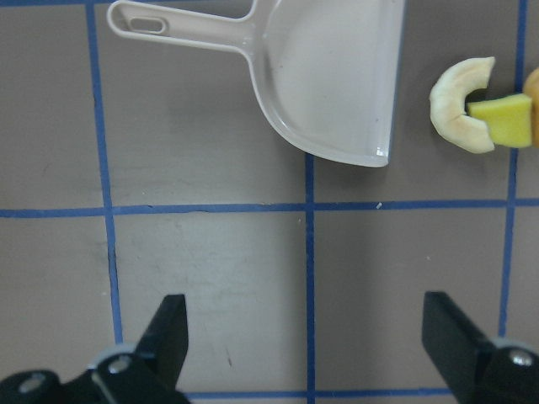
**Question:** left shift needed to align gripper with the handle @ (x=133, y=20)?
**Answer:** Yes

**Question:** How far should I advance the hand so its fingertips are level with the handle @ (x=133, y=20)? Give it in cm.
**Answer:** 24 cm

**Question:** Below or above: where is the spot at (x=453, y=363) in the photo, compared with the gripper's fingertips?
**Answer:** Below

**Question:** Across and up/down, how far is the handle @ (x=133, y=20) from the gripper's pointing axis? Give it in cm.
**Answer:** 15 cm left and 16 cm up

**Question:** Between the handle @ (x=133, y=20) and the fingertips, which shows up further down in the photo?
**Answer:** The fingertips

